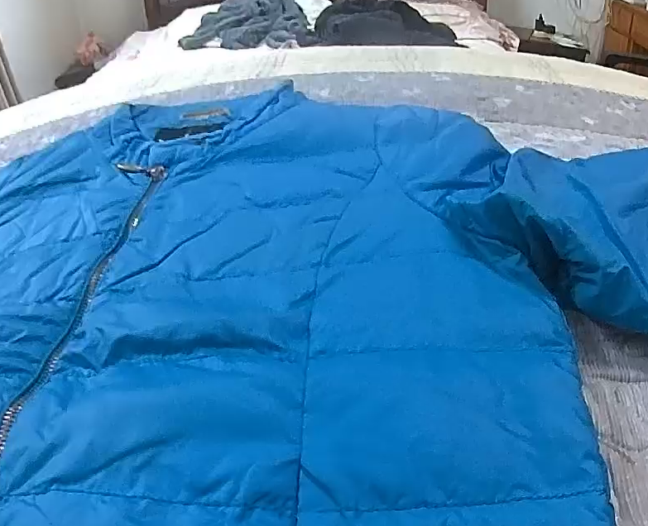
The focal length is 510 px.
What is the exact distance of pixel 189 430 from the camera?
17.1 centimetres

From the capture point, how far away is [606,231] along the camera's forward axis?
21.8 centimetres

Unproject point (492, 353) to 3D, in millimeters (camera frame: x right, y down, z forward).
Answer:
(67, 34, 192)

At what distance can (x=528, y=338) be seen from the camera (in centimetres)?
19.7

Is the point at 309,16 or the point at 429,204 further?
the point at 309,16

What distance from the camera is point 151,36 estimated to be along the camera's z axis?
2307mm

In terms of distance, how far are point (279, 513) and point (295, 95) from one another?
34.4cm

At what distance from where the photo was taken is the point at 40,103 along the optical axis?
0.677m

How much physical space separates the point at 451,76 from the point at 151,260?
404 millimetres

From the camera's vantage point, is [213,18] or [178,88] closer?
[178,88]

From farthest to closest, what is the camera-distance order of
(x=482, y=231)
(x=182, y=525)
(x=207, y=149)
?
(x=207, y=149)
(x=482, y=231)
(x=182, y=525)

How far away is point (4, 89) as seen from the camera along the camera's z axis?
1875 millimetres

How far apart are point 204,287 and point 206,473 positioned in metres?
0.105

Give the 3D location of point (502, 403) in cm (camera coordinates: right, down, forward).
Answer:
(6.5, 4.9, 17.2)

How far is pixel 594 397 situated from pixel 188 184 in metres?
0.275

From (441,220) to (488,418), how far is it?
0.123 m

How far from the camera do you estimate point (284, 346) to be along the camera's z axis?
205 millimetres

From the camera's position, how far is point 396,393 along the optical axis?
180 millimetres

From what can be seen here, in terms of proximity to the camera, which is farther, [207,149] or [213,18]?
[213,18]

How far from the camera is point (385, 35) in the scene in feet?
2.419

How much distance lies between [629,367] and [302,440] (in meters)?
0.156

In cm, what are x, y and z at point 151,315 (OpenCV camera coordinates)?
(-7.9, 2.1, 22.5)

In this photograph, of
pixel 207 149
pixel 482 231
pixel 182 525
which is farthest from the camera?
pixel 207 149
